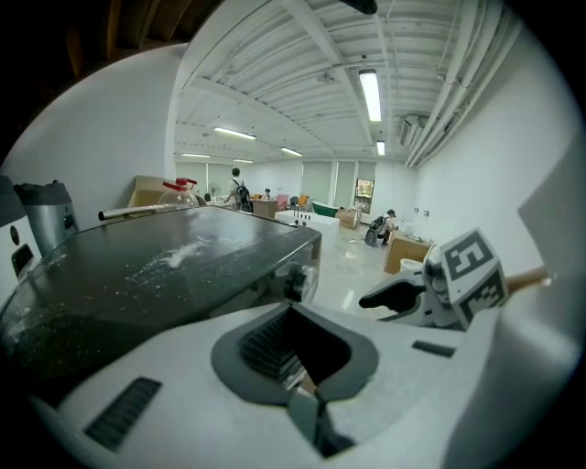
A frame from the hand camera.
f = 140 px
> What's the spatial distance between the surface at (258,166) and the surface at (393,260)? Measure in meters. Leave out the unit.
5.44
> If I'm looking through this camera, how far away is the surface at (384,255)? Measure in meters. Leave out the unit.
2.78
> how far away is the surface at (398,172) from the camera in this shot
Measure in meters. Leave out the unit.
3.86
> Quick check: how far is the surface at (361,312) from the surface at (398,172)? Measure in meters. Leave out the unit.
4.95
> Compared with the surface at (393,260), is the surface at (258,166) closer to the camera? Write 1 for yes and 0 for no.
0
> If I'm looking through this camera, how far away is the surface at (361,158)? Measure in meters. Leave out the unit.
4.40
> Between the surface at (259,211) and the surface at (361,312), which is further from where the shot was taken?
surface at (259,211)
